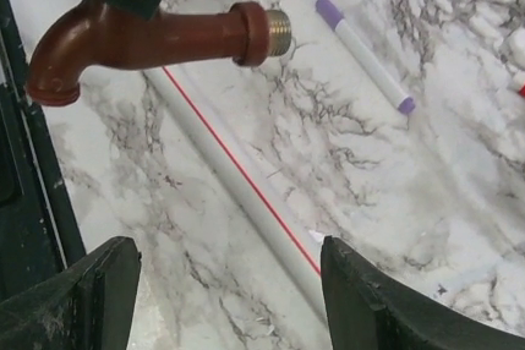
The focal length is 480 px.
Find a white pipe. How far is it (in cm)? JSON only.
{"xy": [289, 241], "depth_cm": 30.7}
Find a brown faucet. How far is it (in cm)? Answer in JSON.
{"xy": [97, 33], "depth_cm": 17.0}
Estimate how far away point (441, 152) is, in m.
0.34
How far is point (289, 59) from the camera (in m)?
0.38
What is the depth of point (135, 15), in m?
0.17
